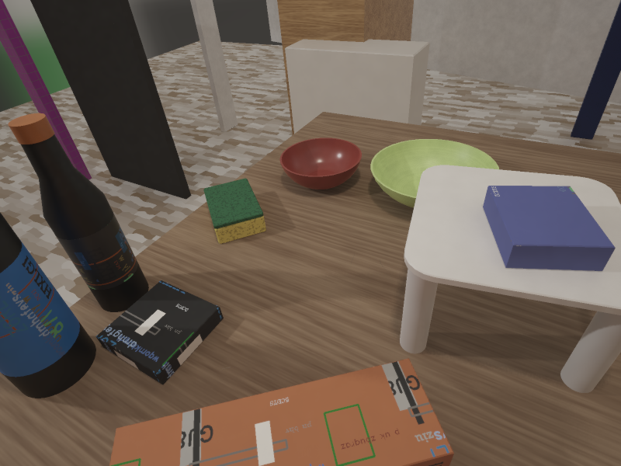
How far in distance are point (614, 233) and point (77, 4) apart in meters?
2.281

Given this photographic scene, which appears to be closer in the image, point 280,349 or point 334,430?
point 334,430

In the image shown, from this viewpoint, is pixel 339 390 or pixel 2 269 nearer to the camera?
pixel 339 390

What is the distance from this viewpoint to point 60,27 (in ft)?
6.443

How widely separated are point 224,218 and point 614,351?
0.449 m

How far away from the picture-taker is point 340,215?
0.583 m

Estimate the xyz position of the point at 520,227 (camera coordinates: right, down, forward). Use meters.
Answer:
(0.170, -0.004, 0.309)

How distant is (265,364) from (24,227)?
244.1 cm

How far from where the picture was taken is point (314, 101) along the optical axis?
1565 millimetres

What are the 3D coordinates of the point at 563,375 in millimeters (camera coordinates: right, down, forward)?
(234, 132, 354)

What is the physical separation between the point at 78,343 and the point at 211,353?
133 millimetres

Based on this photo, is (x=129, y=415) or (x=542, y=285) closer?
(x=542, y=285)

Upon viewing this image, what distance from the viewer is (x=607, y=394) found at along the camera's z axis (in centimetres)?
34.2

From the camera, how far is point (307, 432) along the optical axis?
264 mm

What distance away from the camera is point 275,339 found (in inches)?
16.39

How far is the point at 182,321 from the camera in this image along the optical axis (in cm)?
41.7

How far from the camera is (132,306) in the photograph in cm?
44.1
